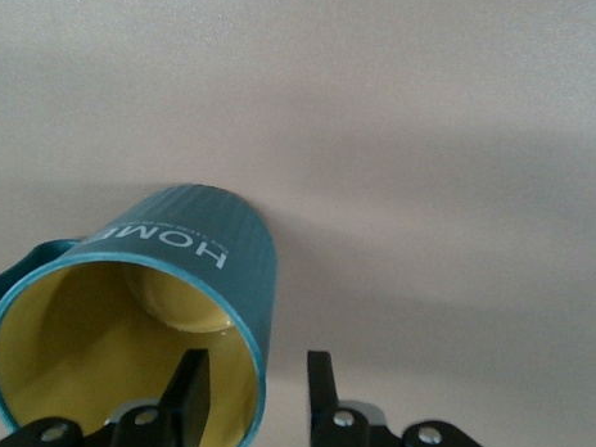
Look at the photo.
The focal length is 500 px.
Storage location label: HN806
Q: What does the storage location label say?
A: The storage location label says HN806.
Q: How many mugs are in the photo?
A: Just one
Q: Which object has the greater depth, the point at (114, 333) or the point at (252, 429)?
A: The point at (114, 333).
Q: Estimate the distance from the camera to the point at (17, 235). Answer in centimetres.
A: 23.8 centimetres.
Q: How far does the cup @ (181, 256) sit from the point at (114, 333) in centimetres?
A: 9.3 centimetres.
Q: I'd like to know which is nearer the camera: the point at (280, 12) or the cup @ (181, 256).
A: The cup @ (181, 256).
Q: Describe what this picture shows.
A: A blue mug with a yellow inside lies on its side on a plain pale surface, with two black gripper fingers at the bottom of the view.
